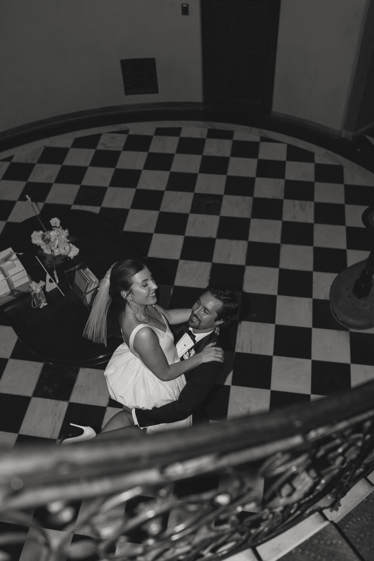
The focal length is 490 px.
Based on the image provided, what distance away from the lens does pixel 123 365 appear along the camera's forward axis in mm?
3545

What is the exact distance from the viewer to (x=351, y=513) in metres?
2.14

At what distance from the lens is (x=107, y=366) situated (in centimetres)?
363

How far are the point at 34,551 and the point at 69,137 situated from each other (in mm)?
5375

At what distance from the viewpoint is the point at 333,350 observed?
4.71 m

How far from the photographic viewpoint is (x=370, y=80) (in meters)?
6.17

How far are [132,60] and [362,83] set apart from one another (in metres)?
3.16

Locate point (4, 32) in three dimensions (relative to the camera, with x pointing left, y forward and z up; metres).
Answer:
(2.37, 6.39, 3.21)

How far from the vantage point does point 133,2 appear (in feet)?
21.1

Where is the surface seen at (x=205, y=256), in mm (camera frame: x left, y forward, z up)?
(-203, 5508, 266)

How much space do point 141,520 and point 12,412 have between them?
3.42 metres

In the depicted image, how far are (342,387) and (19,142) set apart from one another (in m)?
5.49

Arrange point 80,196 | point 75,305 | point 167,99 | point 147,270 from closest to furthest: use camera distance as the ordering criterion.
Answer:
point 147,270 → point 75,305 → point 80,196 → point 167,99

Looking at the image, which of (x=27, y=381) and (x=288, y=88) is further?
(x=288, y=88)

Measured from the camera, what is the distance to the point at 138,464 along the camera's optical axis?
1.07 metres

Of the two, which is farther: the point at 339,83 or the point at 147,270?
the point at 339,83

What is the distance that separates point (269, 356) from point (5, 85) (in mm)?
5191

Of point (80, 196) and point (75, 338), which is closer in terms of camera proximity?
point (75, 338)

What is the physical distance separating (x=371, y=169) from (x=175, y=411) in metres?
4.48

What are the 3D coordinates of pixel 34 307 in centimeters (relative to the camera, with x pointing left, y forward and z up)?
(128, 416, -23)

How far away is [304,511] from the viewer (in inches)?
75.0

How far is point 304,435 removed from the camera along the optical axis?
1.26 meters

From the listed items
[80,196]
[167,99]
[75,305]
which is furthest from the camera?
[167,99]
